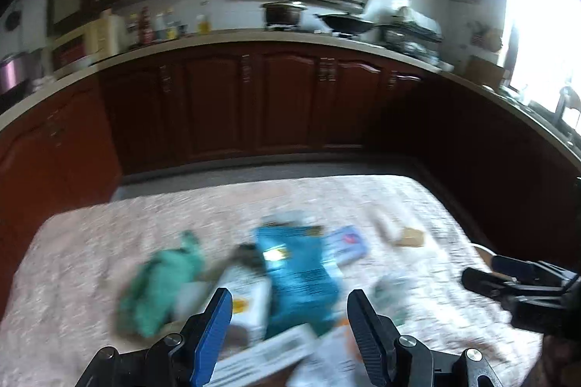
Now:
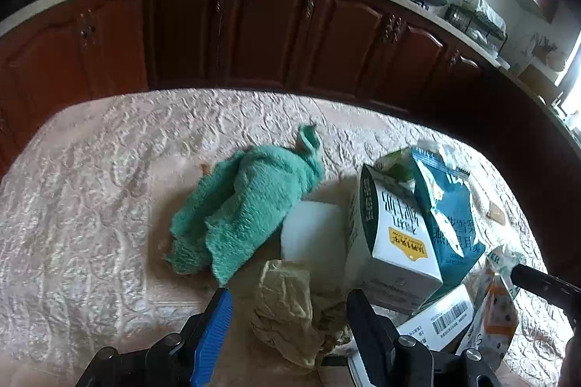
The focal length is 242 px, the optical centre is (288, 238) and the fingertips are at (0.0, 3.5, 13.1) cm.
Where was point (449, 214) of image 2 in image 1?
[297, 270]
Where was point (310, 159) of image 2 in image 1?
[188, 255]
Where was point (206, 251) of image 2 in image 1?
[137, 320]
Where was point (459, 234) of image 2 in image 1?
[309, 283]
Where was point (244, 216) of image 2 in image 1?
[151, 299]
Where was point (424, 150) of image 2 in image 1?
[268, 225]
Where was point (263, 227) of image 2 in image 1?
[162, 303]
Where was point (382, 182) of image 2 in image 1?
[244, 257]
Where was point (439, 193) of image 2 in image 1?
[287, 254]
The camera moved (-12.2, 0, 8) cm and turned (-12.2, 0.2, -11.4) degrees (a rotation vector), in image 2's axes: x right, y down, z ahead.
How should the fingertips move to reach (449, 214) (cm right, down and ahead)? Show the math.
Match in image 1: (297, 270)
Lens distortion: too large to triangulate
Depth by eye ≈ 16.0 cm
Right of the camera ≈ 12.7 cm
Down from the camera ≈ -1.9 cm
Offset = (right, down, depth) - fingertips = (12.7, -1.9, 16.0) - (0.0, 3.5, 13.1) = (12.7, -5.4, 2.9) cm
If I closed now, would that point be between the fingertips? no
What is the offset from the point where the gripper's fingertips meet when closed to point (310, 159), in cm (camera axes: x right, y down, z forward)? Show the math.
Match in image 1: (188, 255)
Lens distortion: too large to triangulate
Depth by eye ≈ 16.6 cm
Right of the camera ≈ 1.5 cm
Down from the camera ≈ -5.6 cm
Offset = (right, down, depth) - fingertips = (1.5, -5.6, 16.6) - (0.0, 3.5, 13.1) = (1.5, -9.1, 3.5) cm
If I closed now, would that point be between the fingertips? no
